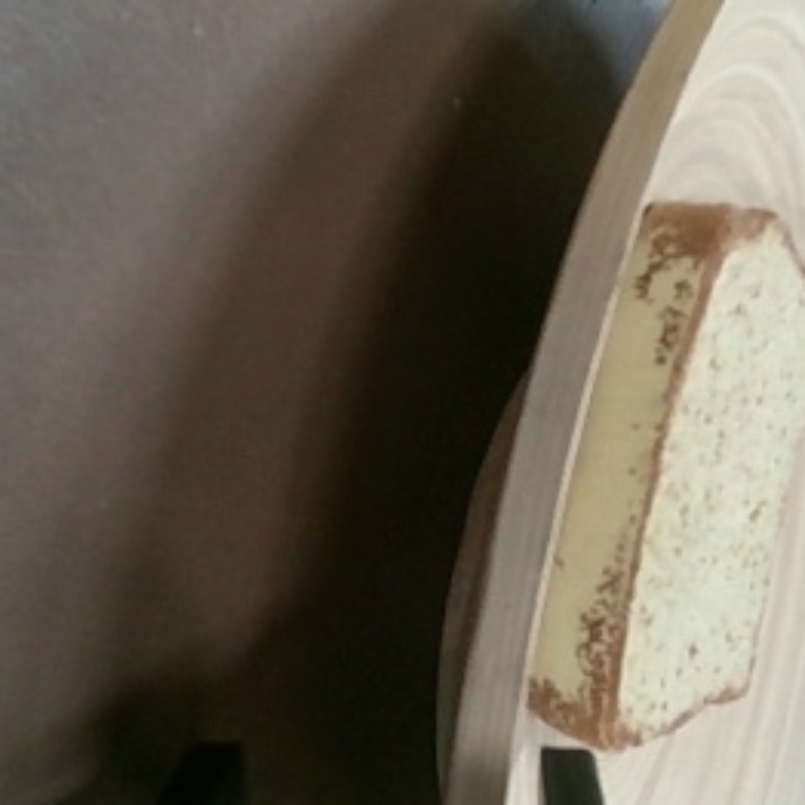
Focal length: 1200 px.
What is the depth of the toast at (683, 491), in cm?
22.3
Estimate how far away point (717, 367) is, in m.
0.219
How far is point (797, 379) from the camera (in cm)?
27.2
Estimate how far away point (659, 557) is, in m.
0.209
